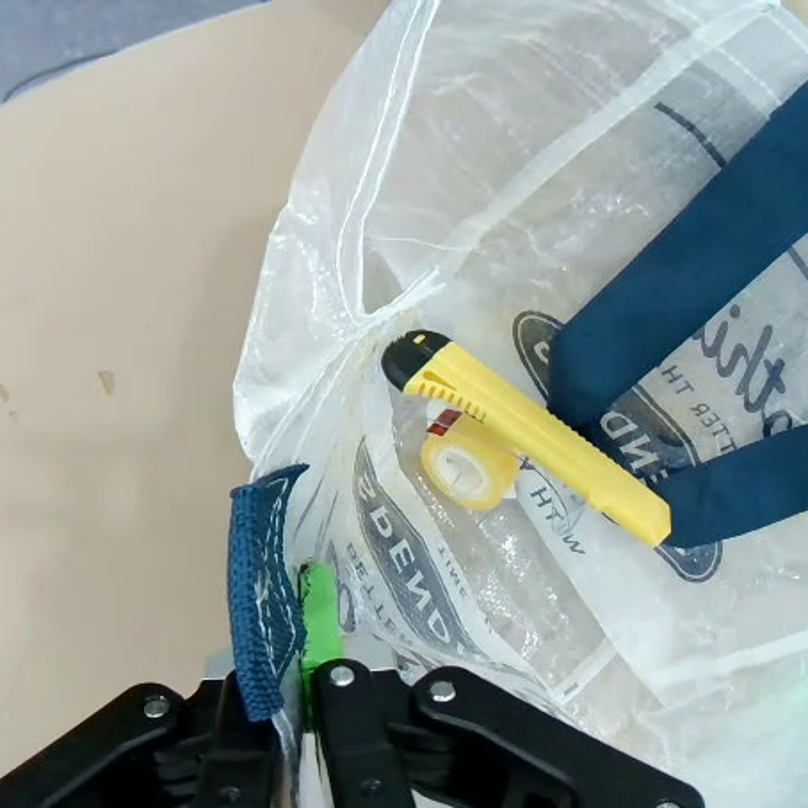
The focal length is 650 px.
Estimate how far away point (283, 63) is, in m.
0.345
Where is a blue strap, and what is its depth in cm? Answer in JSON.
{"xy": [267, 632], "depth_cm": 10.4}
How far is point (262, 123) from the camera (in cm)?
34.3
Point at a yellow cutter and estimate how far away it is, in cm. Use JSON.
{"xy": [561, 452], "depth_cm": 23.1}
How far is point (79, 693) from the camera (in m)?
0.316
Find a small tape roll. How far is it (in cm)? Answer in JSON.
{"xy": [465, 463], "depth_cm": 28.2}
